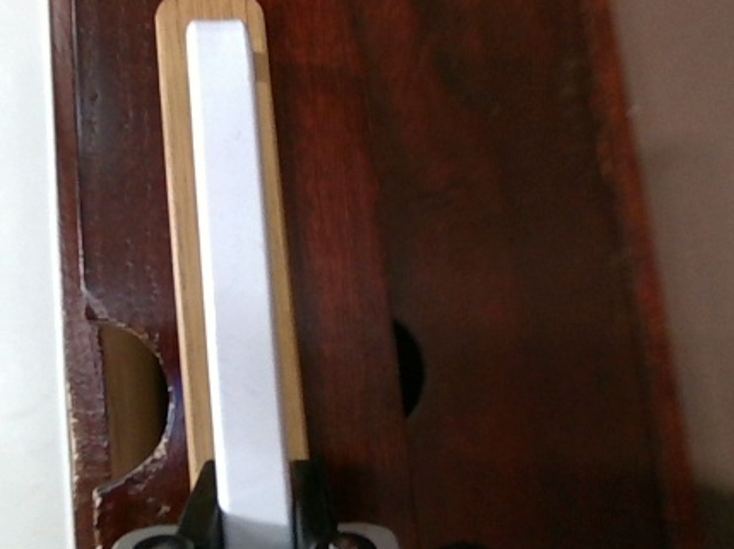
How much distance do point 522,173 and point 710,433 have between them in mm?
104

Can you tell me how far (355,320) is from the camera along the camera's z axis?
0.559ft

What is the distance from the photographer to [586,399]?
0.235 metres

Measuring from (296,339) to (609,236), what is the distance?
13.2cm

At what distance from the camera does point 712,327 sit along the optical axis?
0.220 metres

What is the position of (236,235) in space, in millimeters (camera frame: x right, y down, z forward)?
(-29, -9, 146)

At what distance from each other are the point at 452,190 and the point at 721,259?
84mm

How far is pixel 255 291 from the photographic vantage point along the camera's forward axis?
5.71 inches

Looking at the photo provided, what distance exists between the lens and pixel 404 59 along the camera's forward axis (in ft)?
0.761

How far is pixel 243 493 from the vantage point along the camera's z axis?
0.137m

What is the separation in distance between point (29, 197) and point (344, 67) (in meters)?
0.112

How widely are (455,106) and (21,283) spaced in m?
0.157

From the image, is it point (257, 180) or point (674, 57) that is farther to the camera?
point (674, 57)

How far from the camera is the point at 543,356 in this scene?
233 mm

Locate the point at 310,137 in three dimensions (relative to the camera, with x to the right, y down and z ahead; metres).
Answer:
(-0.015, -0.036, 0.172)

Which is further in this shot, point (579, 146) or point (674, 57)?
point (579, 146)

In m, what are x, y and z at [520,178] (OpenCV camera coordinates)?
(0.053, -0.034, 0.237)

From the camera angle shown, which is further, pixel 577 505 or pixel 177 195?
pixel 577 505

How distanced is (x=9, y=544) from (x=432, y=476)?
5.28 inches

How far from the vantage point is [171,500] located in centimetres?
15.8

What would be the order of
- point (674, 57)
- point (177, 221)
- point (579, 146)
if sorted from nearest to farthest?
point (177, 221) → point (674, 57) → point (579, 146)

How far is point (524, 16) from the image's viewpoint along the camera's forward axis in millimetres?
242

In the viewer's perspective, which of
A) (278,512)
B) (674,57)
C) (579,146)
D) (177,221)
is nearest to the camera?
(278,512)
